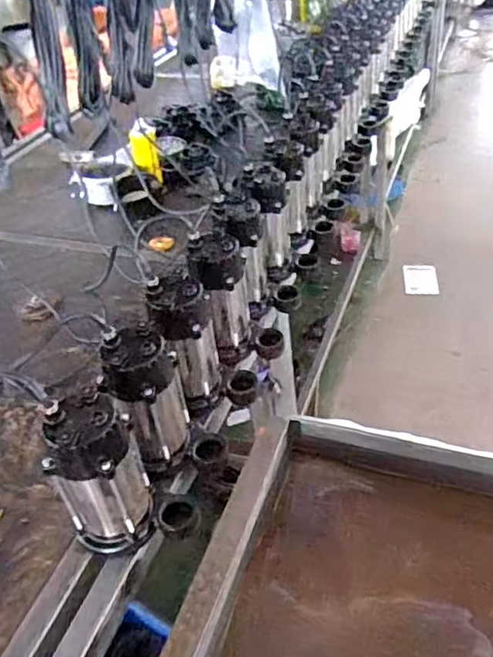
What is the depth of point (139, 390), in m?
0.80
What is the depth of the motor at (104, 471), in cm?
75.4
